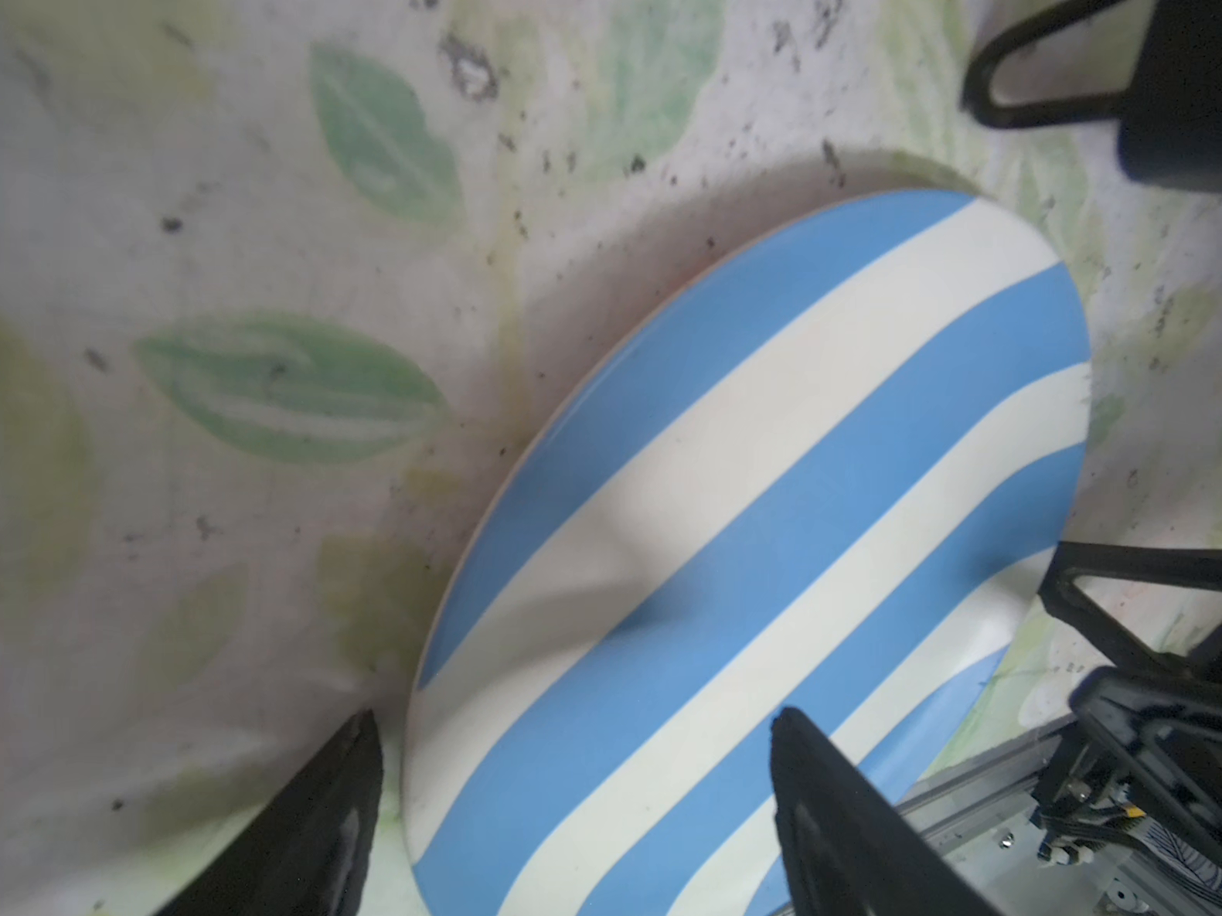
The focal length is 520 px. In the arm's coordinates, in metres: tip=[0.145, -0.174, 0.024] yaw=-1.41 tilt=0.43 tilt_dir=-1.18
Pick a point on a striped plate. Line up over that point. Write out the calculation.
Striped plate: pixel (775, 523)
Going straight down, the gripper lands at: (551, 699)
Gap right in the picture ≈ 0.054 m
Gap up in the picture ≈ 0.025 m
Picture right, in the arm's axes = (cos(yaw), sin(yaw)) = (cos(-1.41), sin(-1.41)) = (0.160, -0.987)
Picture up, in the arm's axes = (-sin(yaw), cos(yaw)) = (0.987, 0.160)
Move = gap right · picture right + gap up · picture up = 0.054 · (0.160, -0.987) + 0.025 · (0.987, 0.160) = (0.033, -0.049) m
New position = tip + move = (0.145, -0.174) + (0.033, -0.049) = (0.178, -0.223) m
Length of the move = √(0.033² + (-0.049)²) = 0.059 m
Lined up to begin with (within 0.02 m)? 0.059 ≥ 0.02, so no
